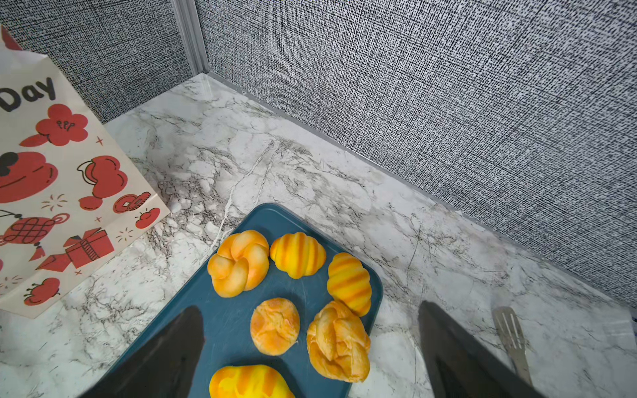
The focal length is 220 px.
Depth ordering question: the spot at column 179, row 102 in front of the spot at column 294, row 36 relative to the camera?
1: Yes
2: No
2: No
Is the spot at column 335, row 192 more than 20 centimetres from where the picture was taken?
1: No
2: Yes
2: Yes
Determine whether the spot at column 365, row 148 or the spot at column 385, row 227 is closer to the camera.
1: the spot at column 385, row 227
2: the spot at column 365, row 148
1: the spot at column 385, row 227
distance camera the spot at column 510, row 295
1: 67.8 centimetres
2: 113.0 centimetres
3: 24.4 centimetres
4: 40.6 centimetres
4: 40.6 centimetres
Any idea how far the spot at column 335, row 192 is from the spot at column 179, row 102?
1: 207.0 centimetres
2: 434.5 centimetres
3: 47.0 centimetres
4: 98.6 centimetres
3: 47.0 centimetres
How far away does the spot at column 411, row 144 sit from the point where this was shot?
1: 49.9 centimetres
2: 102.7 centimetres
1: 49.9 centimetres
